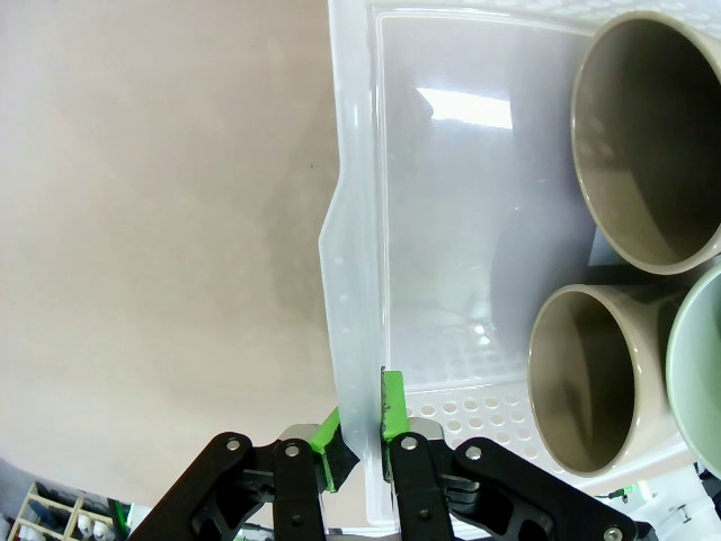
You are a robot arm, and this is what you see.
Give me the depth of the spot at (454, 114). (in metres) It's about 0.162m away.
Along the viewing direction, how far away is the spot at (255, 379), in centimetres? The spot at (255, 379) sits about 21.7cm away.
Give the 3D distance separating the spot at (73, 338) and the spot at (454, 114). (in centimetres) approx 24.3cm
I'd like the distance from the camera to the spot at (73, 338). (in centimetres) It's roughly 20.3cm from the lens.
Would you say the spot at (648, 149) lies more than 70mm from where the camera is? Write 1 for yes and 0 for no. 1
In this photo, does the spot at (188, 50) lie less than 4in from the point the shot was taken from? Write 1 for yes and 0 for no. 0
